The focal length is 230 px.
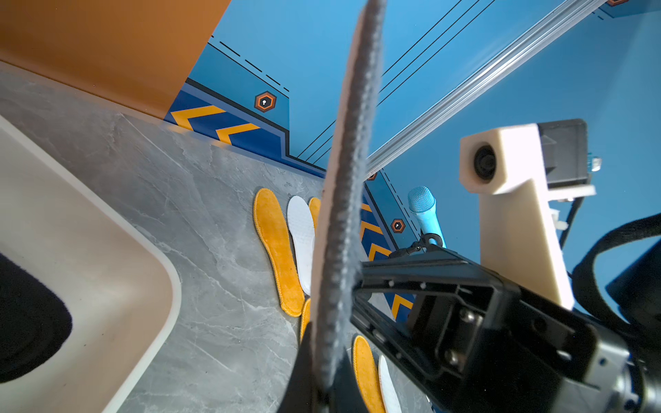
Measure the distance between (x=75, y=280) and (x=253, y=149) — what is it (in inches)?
15.70

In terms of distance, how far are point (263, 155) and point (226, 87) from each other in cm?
20.1

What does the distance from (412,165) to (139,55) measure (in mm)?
691

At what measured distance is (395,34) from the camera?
1.472 ft

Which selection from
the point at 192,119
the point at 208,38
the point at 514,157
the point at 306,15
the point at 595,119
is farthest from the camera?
the point at 595,119

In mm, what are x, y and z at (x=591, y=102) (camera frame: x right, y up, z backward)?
(608, 214, -523)

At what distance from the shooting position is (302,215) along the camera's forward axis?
54.1cm

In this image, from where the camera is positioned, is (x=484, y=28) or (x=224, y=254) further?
(x=484, y=28)

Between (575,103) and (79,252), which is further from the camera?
(575,103)

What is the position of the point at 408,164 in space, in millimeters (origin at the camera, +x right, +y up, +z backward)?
(276, 118, -751)

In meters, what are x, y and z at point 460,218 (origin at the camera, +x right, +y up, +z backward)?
(0.384, -0.041, -0.647)

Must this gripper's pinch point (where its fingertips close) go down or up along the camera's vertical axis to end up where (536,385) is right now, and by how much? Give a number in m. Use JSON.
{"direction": "down", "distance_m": 0.020}

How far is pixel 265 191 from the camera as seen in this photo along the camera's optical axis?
48.3 cm

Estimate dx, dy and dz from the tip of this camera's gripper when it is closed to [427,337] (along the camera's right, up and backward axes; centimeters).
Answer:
(5.6, -1.8, -3.0)

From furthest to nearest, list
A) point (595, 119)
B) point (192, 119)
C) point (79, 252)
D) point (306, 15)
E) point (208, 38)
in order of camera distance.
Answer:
point (595, 119)
point (192, 119)
point (306, 15)
point (208, 38)
point (79, 252)

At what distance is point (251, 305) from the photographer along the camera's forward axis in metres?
0.336

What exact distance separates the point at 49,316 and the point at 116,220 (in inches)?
3.25

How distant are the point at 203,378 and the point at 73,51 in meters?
0.404

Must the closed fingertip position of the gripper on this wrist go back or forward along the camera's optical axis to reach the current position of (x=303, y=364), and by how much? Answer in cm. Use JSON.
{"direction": "back", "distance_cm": 3.1}

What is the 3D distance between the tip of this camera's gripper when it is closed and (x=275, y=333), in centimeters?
28.8

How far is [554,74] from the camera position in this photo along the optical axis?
566 mm

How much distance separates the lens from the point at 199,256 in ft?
1.031

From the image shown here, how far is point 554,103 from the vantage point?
0.561m

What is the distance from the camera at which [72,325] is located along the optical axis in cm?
19.2

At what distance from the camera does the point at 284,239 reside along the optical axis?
1.480 feet

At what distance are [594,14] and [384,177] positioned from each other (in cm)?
59.3

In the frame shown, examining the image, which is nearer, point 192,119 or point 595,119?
point 192,119
